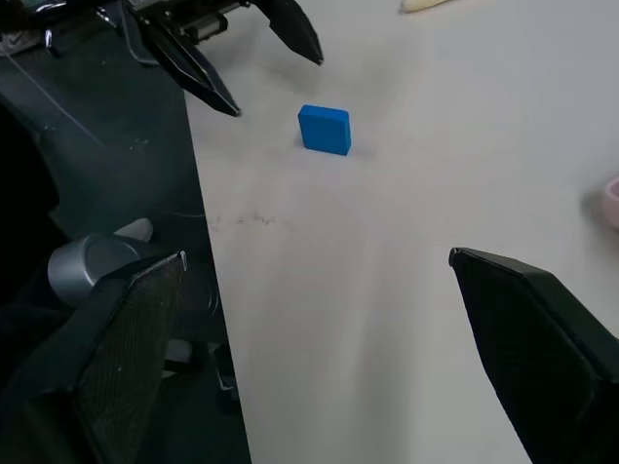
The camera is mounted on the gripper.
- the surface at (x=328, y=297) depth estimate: 8.4 inches
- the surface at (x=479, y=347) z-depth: 3.5 inches
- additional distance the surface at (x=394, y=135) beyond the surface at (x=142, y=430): 7.6 inches
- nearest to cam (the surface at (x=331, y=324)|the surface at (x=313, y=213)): the surface at (x=331, y=324)
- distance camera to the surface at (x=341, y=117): 9.7 inches
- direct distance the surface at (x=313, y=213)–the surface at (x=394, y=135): 3.2 inches
